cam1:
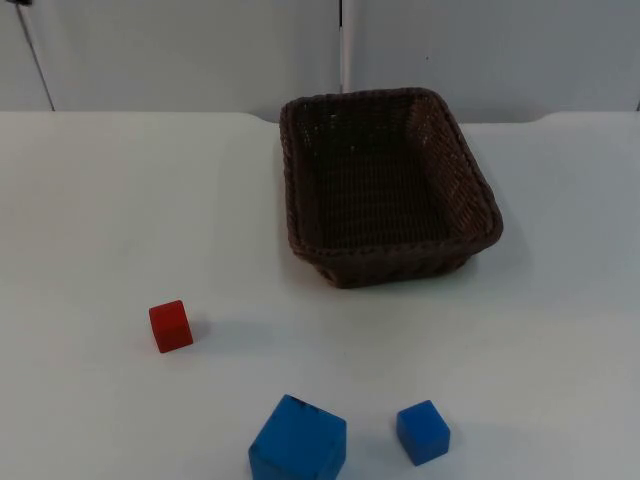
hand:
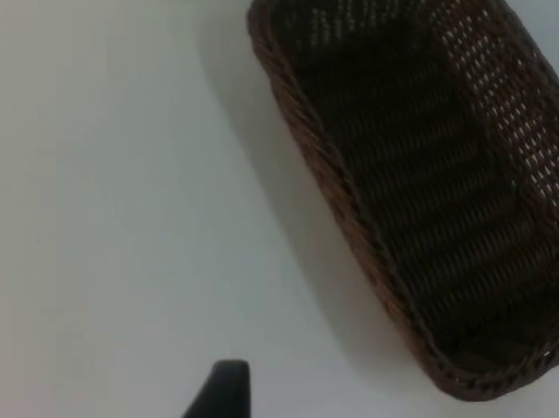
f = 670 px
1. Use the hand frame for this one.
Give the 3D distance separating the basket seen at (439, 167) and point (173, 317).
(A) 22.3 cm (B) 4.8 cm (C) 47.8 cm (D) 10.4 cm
A
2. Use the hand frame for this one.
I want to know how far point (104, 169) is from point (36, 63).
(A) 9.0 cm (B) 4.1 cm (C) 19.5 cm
A
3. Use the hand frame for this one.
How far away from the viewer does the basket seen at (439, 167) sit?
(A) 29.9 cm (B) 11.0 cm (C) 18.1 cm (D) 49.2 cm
D
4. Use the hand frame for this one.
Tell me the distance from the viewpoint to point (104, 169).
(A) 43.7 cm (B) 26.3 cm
A
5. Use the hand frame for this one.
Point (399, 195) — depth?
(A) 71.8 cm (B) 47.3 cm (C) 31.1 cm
B
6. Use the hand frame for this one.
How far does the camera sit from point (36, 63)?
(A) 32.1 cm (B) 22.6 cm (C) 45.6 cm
C
